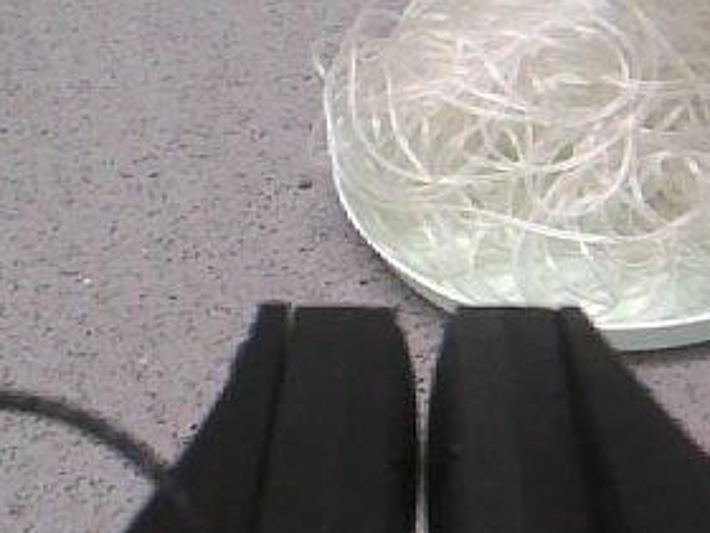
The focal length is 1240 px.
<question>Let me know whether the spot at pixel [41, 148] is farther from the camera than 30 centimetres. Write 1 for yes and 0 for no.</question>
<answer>1</answer>
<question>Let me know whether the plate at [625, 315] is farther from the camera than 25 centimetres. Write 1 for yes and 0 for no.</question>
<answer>1</answer>
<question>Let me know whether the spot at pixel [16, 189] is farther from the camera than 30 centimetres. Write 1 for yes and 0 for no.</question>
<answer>1</answer>
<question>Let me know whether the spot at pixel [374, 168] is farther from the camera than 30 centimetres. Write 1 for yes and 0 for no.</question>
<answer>1</answer>
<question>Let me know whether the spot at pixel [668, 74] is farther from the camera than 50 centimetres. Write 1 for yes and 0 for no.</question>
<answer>0</answer>
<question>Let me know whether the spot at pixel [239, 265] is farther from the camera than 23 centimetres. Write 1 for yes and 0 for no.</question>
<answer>1</answer>
